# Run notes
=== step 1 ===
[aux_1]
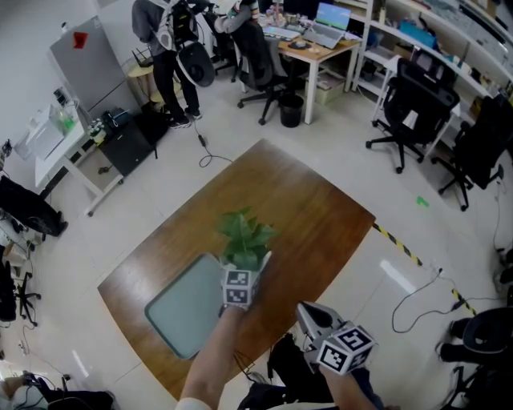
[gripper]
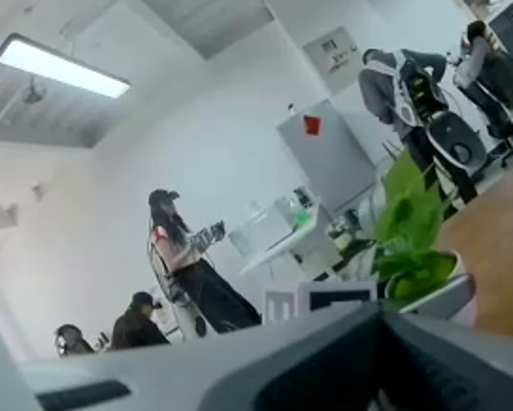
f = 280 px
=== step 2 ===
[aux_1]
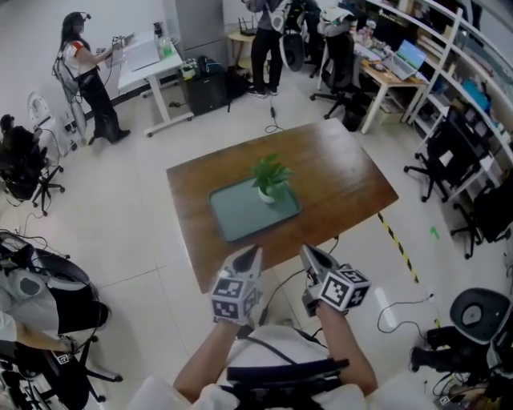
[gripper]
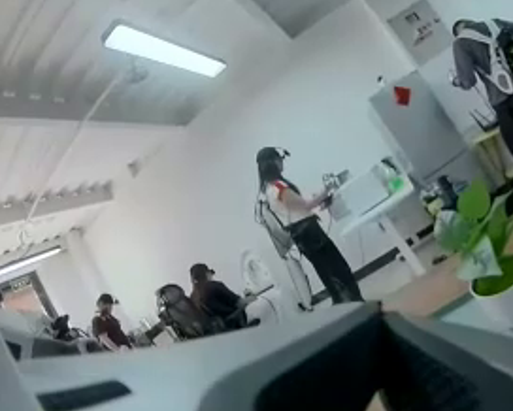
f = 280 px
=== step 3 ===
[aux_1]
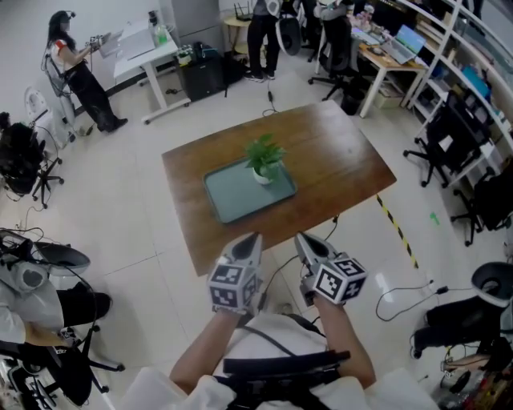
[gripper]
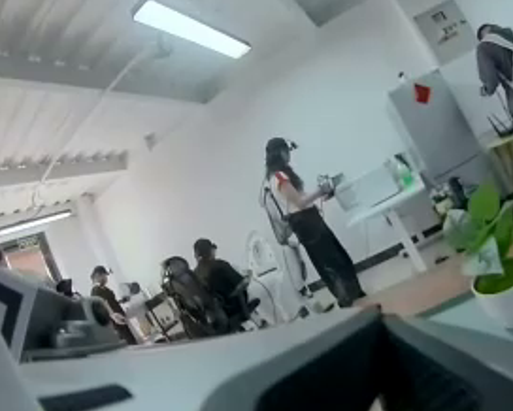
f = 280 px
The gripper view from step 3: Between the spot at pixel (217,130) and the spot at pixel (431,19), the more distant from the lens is the spot at pixel (217,130).
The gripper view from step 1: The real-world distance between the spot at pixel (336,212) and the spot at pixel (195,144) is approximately 1.66 m.
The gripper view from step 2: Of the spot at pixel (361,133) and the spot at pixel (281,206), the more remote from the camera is the spot at pixel (361,133).
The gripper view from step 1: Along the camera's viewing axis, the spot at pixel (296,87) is 2.75 m out.
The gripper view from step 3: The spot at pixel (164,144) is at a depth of 4.15 m.
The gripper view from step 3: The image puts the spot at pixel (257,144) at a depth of 3.38 m.
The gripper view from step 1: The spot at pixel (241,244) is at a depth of 2.50 m.
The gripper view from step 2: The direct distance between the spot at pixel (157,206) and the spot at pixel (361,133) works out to 2.87 m.
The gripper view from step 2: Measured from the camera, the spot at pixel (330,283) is 2.30 m away.
